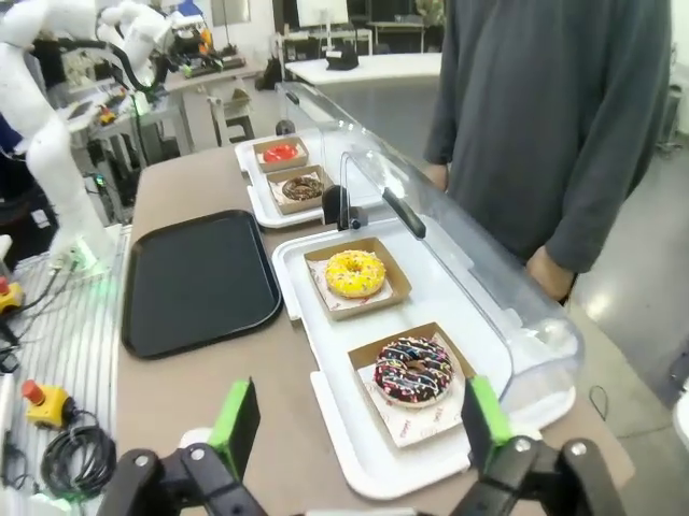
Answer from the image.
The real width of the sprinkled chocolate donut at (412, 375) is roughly 9 centimeters.
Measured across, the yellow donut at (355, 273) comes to 9 centimeters.
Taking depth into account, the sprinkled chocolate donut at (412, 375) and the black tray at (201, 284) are 39 centimeters apart.
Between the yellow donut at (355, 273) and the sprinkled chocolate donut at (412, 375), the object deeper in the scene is the yellow donut.
